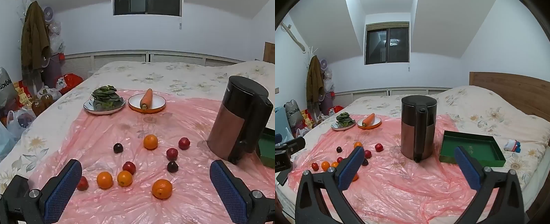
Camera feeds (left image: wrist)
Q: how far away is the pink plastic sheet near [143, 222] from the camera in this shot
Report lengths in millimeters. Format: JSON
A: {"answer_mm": 232}
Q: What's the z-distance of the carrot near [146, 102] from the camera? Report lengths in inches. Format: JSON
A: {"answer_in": 24.8}
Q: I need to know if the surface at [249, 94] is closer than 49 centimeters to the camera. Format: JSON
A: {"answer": true}
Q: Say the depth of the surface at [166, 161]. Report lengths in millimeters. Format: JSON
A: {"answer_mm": 389}
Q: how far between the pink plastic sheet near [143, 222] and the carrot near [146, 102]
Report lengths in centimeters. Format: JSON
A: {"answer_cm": 46.9}
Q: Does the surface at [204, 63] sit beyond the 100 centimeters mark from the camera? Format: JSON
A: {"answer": true}
